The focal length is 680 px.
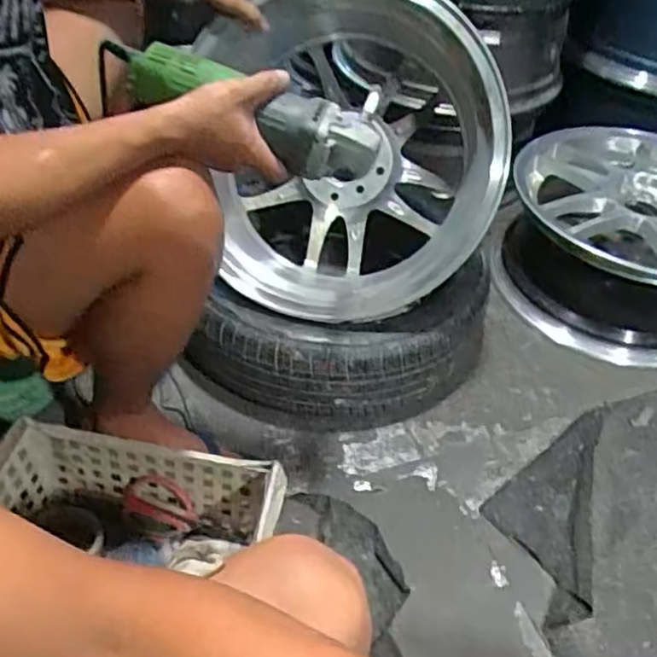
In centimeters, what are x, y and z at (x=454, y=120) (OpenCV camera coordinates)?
(23.5, -38.8, 127.2)

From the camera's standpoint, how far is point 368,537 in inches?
34.60

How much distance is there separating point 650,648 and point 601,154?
0.932 metres

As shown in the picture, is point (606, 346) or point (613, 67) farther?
point (613, 67)

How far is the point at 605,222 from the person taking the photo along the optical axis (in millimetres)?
1145

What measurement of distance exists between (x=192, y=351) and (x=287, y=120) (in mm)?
472

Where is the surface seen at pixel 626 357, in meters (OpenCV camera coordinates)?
(0.499, 0.049, 1.139)

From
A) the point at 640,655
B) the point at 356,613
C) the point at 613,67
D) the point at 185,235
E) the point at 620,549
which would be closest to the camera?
the point at 356,613

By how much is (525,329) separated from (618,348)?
155mm

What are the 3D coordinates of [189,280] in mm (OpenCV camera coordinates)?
(-130, -45, 640)

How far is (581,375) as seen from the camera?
1.099 metres

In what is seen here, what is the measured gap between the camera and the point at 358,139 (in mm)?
644

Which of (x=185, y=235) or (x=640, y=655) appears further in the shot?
(x=640, y=655)

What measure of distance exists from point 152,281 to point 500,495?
1.859 feet

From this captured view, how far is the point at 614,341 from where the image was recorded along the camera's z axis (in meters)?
1.155

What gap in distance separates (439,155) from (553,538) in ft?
2.641

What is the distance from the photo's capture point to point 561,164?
1268 mm

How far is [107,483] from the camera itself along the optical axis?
84.4 centimetres

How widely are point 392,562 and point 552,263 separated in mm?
579

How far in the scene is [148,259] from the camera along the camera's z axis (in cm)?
64.1

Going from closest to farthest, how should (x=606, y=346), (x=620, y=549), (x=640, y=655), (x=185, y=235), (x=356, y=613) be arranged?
(x=356, y=613) → (x=185, y=235) → (x=640, y=655) → (x=620, y=549) → (x=606, y=346)

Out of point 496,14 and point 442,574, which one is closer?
point 442,574

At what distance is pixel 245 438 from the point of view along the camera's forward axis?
39.06 inches
